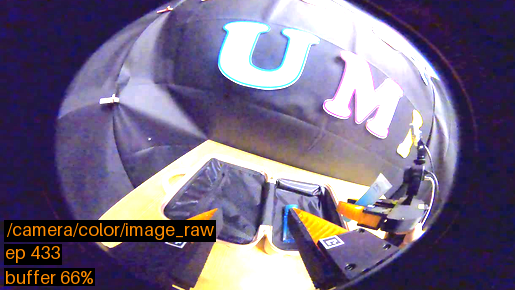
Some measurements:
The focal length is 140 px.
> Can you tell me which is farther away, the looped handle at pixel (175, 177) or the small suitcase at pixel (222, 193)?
looped handle
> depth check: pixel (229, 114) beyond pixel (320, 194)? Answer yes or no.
Yes.
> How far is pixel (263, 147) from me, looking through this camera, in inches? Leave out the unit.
23.1
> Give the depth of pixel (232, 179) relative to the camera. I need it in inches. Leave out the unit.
15.1
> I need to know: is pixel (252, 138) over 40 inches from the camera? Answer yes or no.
No.
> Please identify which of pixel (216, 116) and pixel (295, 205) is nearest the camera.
pixel (295, 205)
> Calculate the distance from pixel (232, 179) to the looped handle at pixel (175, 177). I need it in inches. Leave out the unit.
7.7
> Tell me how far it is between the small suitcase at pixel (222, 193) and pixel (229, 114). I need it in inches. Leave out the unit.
13.4
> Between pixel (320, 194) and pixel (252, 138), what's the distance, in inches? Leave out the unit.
14.6
